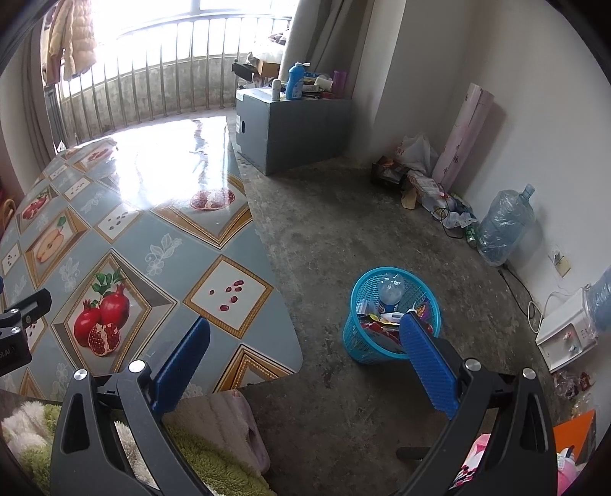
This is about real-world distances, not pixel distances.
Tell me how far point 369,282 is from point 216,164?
18.23 inches

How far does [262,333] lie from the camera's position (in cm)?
19.7

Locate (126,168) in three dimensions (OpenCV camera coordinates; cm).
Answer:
(-33.7, -16.1, 33.6)

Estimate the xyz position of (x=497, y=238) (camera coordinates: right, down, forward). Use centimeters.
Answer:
(103.9, -7.3, 94.5)

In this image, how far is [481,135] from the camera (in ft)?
3.389

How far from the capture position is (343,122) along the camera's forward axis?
4.074ft

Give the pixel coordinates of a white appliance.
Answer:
(564, 332)

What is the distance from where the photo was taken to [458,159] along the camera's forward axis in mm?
1133

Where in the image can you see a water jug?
(503, 226)

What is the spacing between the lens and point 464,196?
130.4 cm

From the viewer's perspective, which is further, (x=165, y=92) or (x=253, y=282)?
(x=165, y=92)

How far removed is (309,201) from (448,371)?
1.070 metres

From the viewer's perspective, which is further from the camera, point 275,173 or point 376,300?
point 275,173

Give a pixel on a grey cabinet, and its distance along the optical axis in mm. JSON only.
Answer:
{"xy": [294, 129], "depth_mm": 1078}

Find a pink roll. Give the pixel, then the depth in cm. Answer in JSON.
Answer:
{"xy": [464, 133], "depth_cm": 100.2}

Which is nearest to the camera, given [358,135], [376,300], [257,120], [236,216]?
[236,216]

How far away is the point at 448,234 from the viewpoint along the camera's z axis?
1103 mm

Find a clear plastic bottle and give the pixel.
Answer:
[390, 290]

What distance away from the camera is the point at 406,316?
0.105m

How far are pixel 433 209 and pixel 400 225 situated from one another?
0.968ft

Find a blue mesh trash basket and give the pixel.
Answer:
(393,316)

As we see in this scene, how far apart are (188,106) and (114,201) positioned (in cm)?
227.0

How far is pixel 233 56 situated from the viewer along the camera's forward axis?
1603 millimetres
